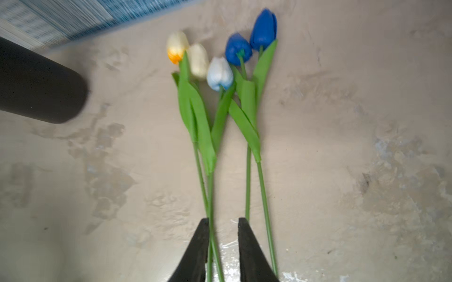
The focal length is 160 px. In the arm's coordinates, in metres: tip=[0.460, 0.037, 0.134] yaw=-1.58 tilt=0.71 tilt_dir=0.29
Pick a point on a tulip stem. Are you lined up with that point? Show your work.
Tulip stem: at (259, 166)
Going straight down, the gripper lands at: (244, 199)
Gap right in the image ≈ 0.022 m
Gap up in the image ≈ 0.039 m
Image right, in the arm's axes = (cos(yaw), sin(yaw)) = (cos(-1.58), sin(-1.58)) = (-0.009, -1.000)
Image up, in the arm's axes = (-sin(yaw), cos(yaw)) = (1.000, -0.009)
Move = gap right * image right + gap up * image up = 0.022 * (-0.009, -1.000) + 0.039 * (1.000, -0.009) = (0.039, -0.022) m
New position = tip + move = (0.460, 0.037) + (0.039, -0.022) = (0.499, 0.015) m
Distance to move = sqrt(0.039^2 + (-0.022)^2) = 0.045 m
Lined up (within 0.02 m)? 0.045 >= 0.02, so no
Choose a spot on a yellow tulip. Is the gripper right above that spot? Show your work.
Yellow tulip: at (178, 45)
Going straight down, the gripper lands at: (244, 199)
Gap right in the image ≈ -0.082 m
Gap up in the image ≈ 0.198 m
Image right, in the arm's axes = (cos(yaw), sin(yaw)) = (cos(-1.58), sin(-1.58)) = (-0.009, -1.000)
Image up, in the arm's axes = (-sin(yaw), cos(yaw)) = (1.000, -0.009)
Move = gap right * image right + gap up * image up = -0.082 * (-0.009, -1.000) + 0.198 * (1.000, -0.009) = (0.199, 0.080) m
New position = tip + move = (0.460, 0.037) + (0.199, 0.080) = (0.659, 0.117) m
Distance to move = sqrt(0.199^2 + 0.080^2) = 0.214 m
Lined up (within 0.02 m)? 0.214 >= 0.02, so no
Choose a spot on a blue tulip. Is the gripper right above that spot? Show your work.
Blue tulip: at (266, 25)
Going straight down, the gripper lands at: (244, 199)
Gap right in the image ≈ 0.039 m
Gap up in the image ≈ 0.199 m
Image right, in the arm's axes = (cos(yaw), sin(yaw)) = (cos(-1.58), sin(-1.58)) = (-0.009, -1.000)
Image up, in the arm's axes = (-sin(yaw), cos(yaw)) = (1.000, -0.009)
Move = gap right * image right + gap up * image up = 0.039 * (-0.009, -1.000) + 0.199 * (1.000, -0.009) = (0.199, -0.041) m
New position = tip + move = (0.460, 0.037) + (0.199, -0.041) = (0.659, -0.004) m
Distance to move = sqrt(0.199^2 + (-0.041)^2) = 0.203 m
Lined up (within 0.02 m)? 0.203 >= 0.02, so no
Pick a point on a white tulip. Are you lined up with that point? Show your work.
White tulip: at (220, 76)
Going straight down, the gripper lands at: (244, 199)
Gap right in the image ≈ -0.021 m
Gap up in the image ≈ 0.144 m
Image right, in the arm's axes = (cos(yaw), sin(yaw)) = (cos(-1.58), sin(-1.58)) = (-0.009, -1.000)
Image up, in the arm's axes = (-sin(yaw), cos(yaw)) = (1.000, -0.009)
Move = gap right * image right + gap up * image up = -0.021 * (-0.009, -1.000) + 0.144 * (1.000, -0.009) = (0.144, 0.020) m
New position = tip + move = (0.460, 0.037) + (0.144, 0.020) = (0.604, 0.057) m
Distance to move = sqrt(0.144^2 + 0.020^2) = 0.145 m
Lined up (within 0.02 m)? 0.145 >= 0.02, so no
